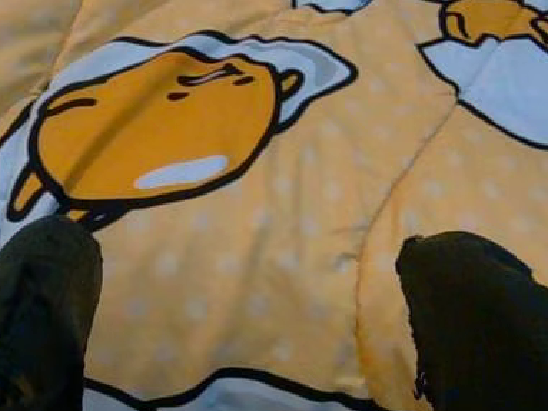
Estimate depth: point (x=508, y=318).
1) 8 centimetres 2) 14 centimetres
1) 8 centimetres
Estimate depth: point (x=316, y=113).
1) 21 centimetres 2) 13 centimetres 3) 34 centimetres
3) 34 centimetres
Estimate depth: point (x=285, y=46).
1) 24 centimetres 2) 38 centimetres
2) 38 centimetres
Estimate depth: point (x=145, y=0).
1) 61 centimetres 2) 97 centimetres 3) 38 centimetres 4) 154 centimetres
3) 38 centimetres
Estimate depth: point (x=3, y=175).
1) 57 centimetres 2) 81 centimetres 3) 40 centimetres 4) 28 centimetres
4) 28 centimetres
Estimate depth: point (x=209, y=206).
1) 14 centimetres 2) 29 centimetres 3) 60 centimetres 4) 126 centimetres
2) 29 centimetres
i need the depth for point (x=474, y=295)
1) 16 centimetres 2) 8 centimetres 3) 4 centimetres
2) 8 centimetres
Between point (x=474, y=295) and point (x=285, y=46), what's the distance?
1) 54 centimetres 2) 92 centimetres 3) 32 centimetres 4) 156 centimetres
3) 32 centimetres
